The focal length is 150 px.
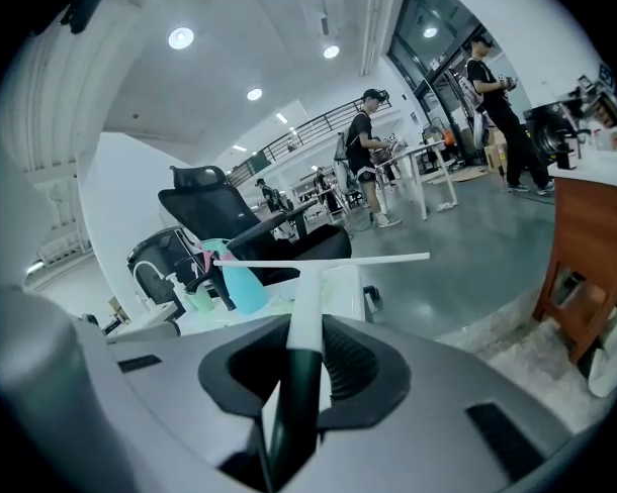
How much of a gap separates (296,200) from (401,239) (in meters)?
4.646

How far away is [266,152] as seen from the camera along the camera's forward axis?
16.985 feet

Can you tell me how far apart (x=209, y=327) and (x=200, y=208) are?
55.5 centimetres

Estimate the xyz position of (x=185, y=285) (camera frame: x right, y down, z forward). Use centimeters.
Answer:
(-46.8, 15.1, 48.5)

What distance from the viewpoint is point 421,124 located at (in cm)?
319.4

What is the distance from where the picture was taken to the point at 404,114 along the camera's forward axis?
3.519 m

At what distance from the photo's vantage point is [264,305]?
333mm

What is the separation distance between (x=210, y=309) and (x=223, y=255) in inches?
10.26

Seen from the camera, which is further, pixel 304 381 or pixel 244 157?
pixel 244 157

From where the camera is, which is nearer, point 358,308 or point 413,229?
point 358,308

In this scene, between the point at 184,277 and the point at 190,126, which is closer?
the point at 184,277

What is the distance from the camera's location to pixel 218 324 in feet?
1.133

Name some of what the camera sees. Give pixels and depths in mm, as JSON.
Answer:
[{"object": "squeegee", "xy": [307, 301], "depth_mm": 107}]

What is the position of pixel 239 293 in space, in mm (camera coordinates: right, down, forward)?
(-159, 108, 327)

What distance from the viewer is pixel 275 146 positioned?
16.393 ft

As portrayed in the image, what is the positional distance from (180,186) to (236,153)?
607.1 cm

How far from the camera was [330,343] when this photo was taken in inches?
3.48

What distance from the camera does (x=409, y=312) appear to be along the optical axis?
0.645m
